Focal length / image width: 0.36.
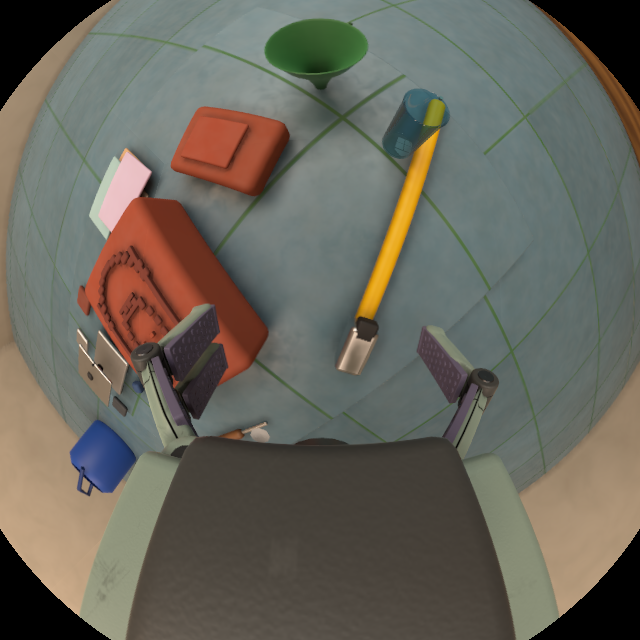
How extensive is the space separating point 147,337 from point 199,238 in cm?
19.2

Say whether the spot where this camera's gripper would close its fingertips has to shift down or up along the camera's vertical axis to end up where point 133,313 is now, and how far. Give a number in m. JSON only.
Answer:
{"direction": "up", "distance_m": 0.022}

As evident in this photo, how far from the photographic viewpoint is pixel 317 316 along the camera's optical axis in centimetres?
41.6

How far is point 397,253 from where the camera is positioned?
13.32 inches

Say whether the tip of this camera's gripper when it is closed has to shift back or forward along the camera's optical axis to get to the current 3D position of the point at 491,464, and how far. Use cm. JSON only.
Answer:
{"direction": "back", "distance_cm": 10.0}

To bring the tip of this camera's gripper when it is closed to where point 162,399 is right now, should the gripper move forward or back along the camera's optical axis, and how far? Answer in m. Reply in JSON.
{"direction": "back", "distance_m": 0.077}

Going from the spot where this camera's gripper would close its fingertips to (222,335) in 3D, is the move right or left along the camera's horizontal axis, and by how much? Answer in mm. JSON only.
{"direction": "left", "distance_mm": 136}

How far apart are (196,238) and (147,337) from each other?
0.615 ft

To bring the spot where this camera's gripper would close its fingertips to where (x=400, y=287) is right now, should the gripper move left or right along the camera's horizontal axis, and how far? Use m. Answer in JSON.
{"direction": "right", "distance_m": 0.141}

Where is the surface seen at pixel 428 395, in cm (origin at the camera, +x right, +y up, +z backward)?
(28.2, -19.6, -53.1)

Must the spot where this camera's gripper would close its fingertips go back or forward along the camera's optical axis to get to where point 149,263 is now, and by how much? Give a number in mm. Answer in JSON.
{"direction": "forward", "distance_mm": 130}

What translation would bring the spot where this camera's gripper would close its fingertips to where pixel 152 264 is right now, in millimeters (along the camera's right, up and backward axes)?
(-240, 90, -130)

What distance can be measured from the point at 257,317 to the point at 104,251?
1.026 feet

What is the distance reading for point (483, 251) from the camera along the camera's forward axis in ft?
1.137

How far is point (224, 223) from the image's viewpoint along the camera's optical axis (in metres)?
0.361

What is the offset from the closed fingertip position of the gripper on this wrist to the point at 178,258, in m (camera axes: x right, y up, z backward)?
(-0.200, 0.098, -0.142)

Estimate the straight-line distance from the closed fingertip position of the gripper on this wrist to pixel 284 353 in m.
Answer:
0.329

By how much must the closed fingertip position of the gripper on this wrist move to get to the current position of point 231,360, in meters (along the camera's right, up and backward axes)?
(-0.127, -0.047, -0.177)

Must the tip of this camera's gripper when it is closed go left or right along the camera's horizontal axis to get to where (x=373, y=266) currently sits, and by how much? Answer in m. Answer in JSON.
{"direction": "right", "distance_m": 0.090}

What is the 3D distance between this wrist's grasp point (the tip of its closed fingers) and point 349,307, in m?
0.281
